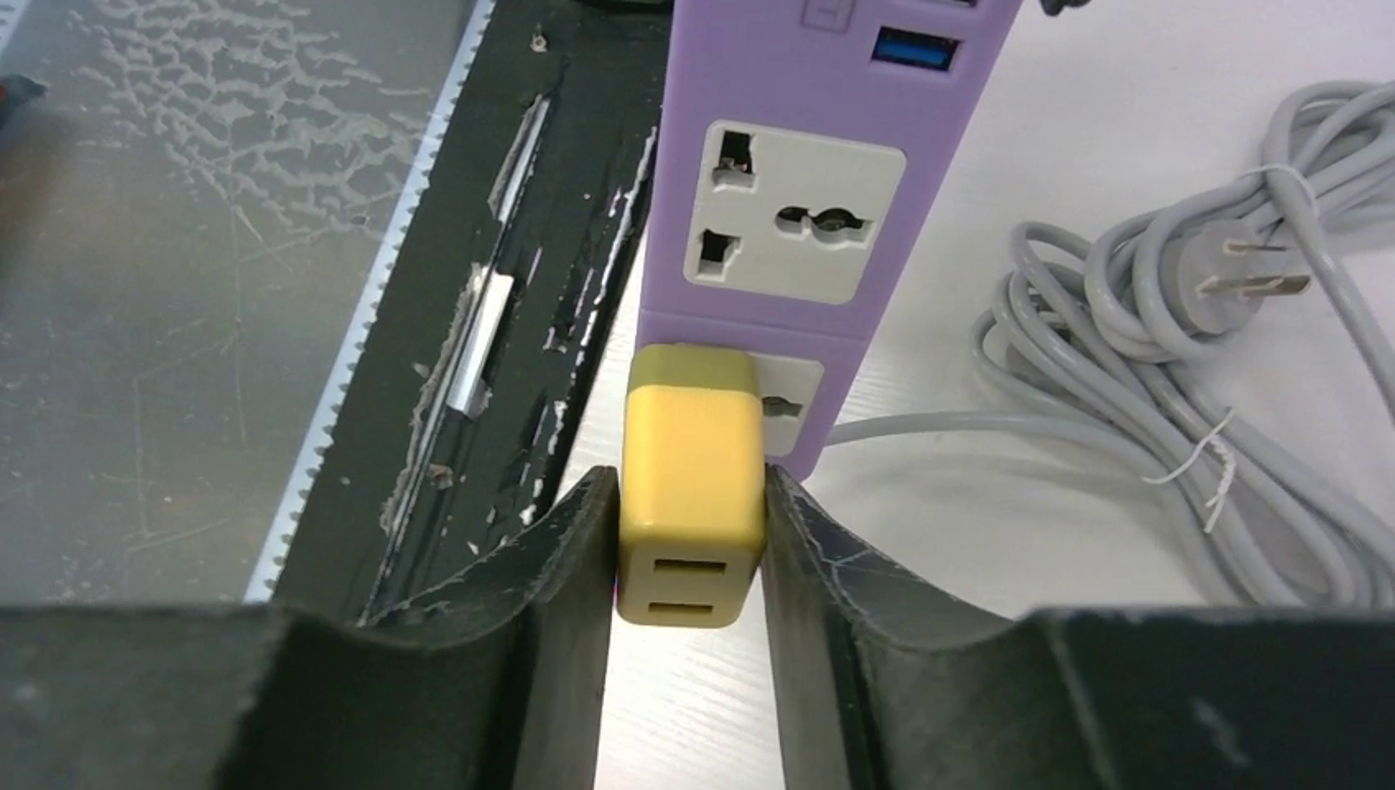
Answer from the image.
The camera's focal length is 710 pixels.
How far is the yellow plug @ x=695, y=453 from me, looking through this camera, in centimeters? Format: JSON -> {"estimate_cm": 13.0}
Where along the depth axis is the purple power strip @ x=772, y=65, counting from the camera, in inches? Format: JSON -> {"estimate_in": 4.1}
